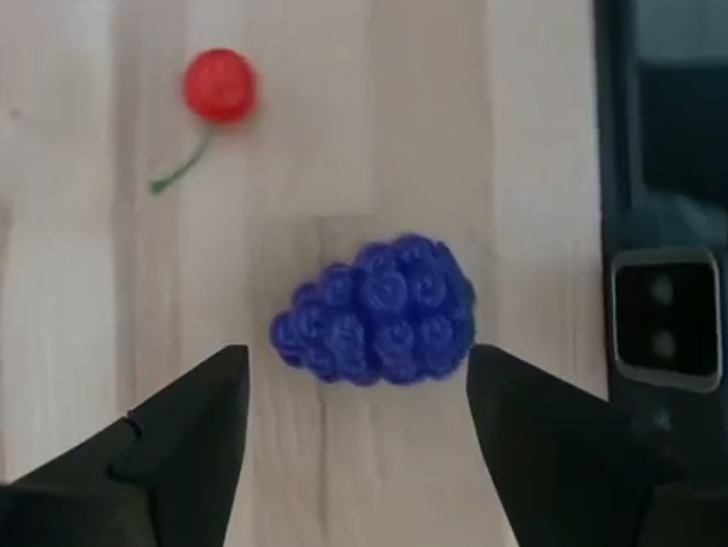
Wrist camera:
camera-to-spot at pixel 173,414 distance (inches): 2.9
measured depth of the cherry at 220,84 (inches): 7.0
true distance the cherry at 220,84 to the spot at pixel 204,482 (inches): 5.5
more distant: the spot at pixel 24,295 or the spot at pixel 204,482: spot at pixel 24,295
which farther the spot at pixel 675,455 vs the spot at pixel 197,249: spot at pixel 197,249
the spot at pixel 115,86 distance to camera (inches): 7.4
